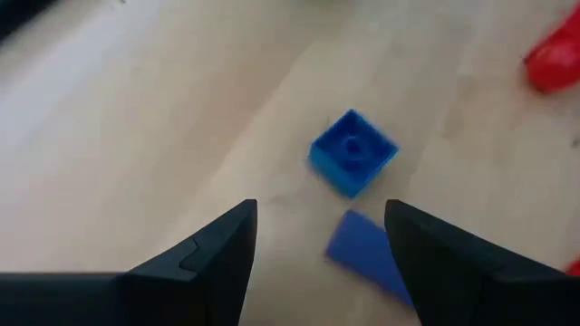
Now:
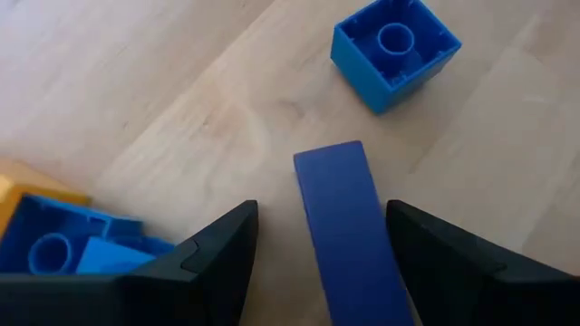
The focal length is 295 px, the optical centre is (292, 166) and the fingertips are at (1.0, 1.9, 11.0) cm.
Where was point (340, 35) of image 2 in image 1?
[315, 148]
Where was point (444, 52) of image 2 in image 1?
[390, 153]
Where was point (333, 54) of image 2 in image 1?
[313, 161]
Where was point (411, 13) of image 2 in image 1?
[362, 128]
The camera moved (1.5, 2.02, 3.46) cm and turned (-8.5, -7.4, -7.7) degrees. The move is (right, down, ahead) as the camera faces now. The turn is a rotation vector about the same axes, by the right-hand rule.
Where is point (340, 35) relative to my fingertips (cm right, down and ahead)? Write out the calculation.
In image 1: (315, 148)
Lens distortion: small
With the camera's turn undone = (315, 148) rotated by (8.5, 7.4, 7.7) degrees = (360, 109)
Parallax in y = 109 − 35 = 74 px
Pixels from centre = 109 − 166 = -57 px
Depth = (focal length × move down − pixels from centre × move ahead) ÷ parallax = (295 × 2.02 − (-57) × 3.46) ÷ 74 = (595.9 − (-197.22)) ÷ 74 = 793.12 ÷ 74 = 10.7 cm
Right of the camera = (x − centre x) × depth ÷ focal length = (340 − 292) × 10.7 ÷ 295 = 1.7 cm
Down from the camera = (y − centre y) × depth ÷ focal length = (35 − 166) × 10.7 ÷ 295 = -4.8 cm
Offset = (right, down, depth) − fingertips = (1.7, -4.8, 10.7) − (1.0, 1.9, 11.0) = (0.7, -6.7, -0.3) cm
Would the fingertips close on that exact spot? no
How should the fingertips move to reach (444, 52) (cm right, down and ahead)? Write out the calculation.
In image 1: (390, 153)
Lens distortion: small
With the camera's turn undone = (390, 153) rotated by (8.5, 7.4, 7.7) degrees = (440, 124)
Parallax in y = 124 − 52 = 72 px
Pixels from centre = 124 − 166 = -42 px
Depth = (focal length × move down − pixels from centre × move ahead) ÷ parallax = (295 × 2.02 − (-42) × 3.46) ÷ 72 = (595.9 − (-145.32)) ÷ 72 = 741.22 ÷ 72 = 10.3 cm
Right of the camera = (x − centre x) × depth ÷ focal length = (444 − 292) × 10.3 ÷ 295 = 5.3 cm
Down from the camera = (y − centre y) × depth ÷ focal length = (52 − 166) × 10.3 ÷ 295 = -4.0 cm
Offset = (right, down, depth) − fingertips = (5.3, -4.0, 10.3) − (1.0, 1.9, 11.0) = (4.3, -5.9, -0.7) cm
Would the fingertips close on that exact spot? no
